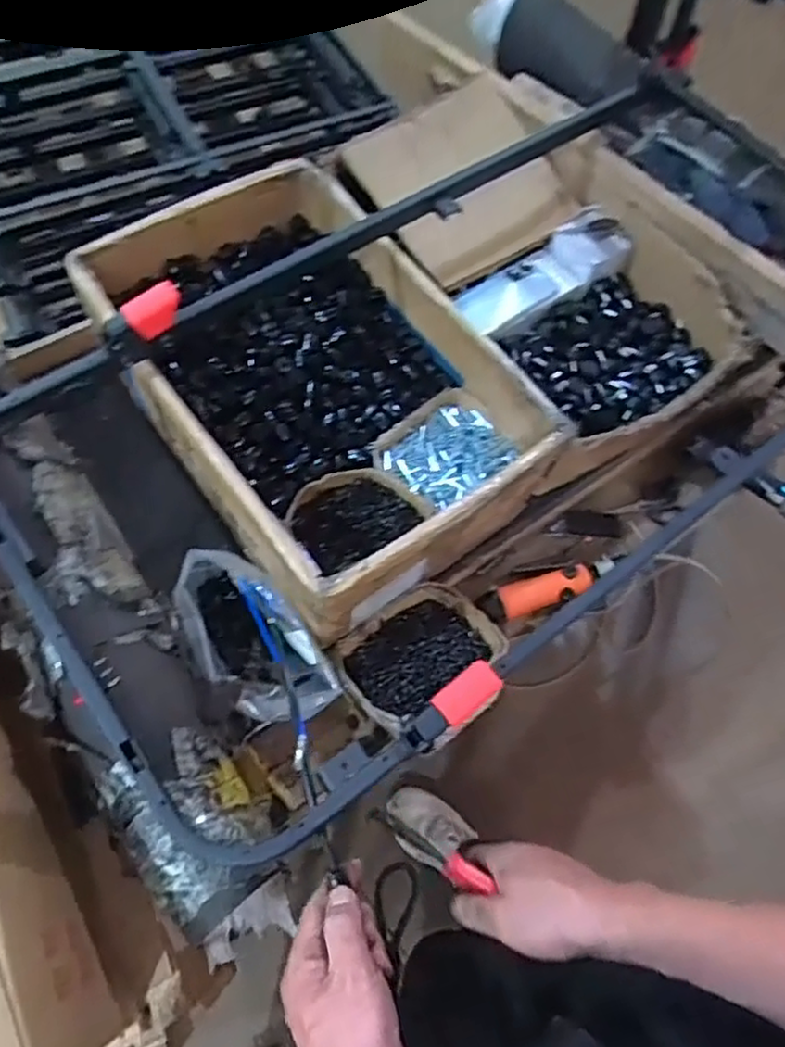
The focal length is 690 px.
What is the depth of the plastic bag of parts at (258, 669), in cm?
74.9
